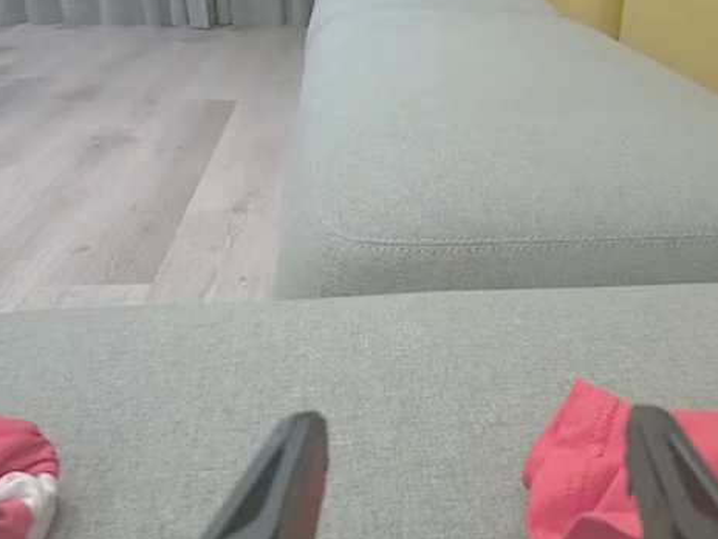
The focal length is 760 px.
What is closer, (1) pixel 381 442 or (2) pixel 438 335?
(1) pixel 381 442

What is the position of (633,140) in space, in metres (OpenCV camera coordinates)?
(0.259, -0.123, 0.707)

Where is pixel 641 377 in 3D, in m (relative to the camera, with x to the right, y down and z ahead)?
(0.126, 0.048, 0.323)

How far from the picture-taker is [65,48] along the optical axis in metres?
3.121

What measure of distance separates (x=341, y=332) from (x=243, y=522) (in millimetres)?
303

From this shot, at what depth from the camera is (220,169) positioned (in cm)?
183.4

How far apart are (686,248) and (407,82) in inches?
17.91

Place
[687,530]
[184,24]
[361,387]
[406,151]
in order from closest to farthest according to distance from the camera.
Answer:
1. [687,530]
2. [361,387]
3. [406,151]
4. [184,24]

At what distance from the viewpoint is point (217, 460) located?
290 millimetres

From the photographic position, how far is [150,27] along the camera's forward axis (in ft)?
11.853

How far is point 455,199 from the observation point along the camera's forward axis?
24.42 inches

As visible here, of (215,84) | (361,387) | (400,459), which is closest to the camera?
(400,459)

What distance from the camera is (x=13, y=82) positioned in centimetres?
263.1

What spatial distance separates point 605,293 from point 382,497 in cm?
22.3

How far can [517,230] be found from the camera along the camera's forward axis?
1.958ft

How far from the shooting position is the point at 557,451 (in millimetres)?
244

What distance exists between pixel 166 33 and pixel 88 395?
336.4cm

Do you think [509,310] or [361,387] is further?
[509,310]

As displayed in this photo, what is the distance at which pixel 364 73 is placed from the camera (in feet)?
3.361

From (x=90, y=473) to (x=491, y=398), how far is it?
6.26 inches

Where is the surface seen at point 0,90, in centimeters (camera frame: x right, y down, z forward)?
(-108.0, -53.4, 254.9)

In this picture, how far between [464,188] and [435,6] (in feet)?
3.588
